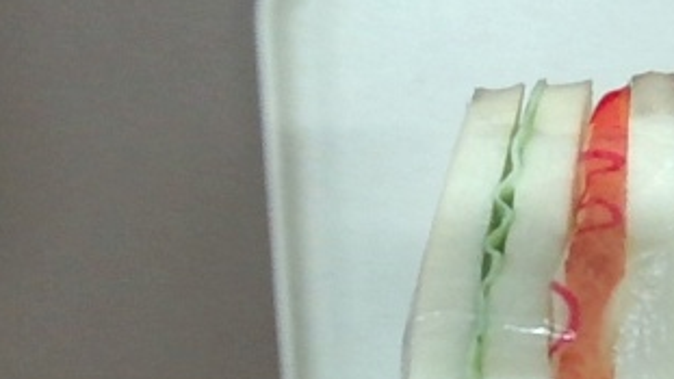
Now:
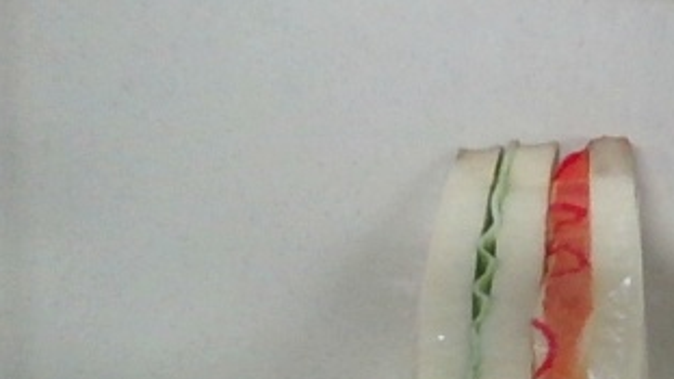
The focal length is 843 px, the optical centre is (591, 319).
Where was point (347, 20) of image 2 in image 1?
[598, 5]
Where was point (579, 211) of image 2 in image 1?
moved
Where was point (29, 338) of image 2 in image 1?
[349, 291]
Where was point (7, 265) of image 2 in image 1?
[330, 233]
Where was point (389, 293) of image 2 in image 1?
hidden
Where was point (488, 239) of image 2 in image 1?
moved
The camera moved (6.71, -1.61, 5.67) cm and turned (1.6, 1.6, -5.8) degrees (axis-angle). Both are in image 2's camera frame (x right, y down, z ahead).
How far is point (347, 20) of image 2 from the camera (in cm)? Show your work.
In image 1: (598, 5)
Lens distortion: small
Corrected for the turn = (598, 5) rotated by (-1.6, -1.6, 5.8) degrees = (605, 33)
Shift in x = 605 − 347 = 258 px
Pixels from centre = 605 − 591 = 14 px
Depth = (focal length × move right − pixels from centre × move ahead) ÷ shift = (843 × 6.71 − 14 × 5.67) ÷ 258 = (5656.53 − 79.38) ÷ 258 = 5577.15 ÷ 258 = 21.6 cm
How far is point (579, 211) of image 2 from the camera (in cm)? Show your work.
In image 1: it moved, so can't triangulate
Depth ≈ 19.6 cm
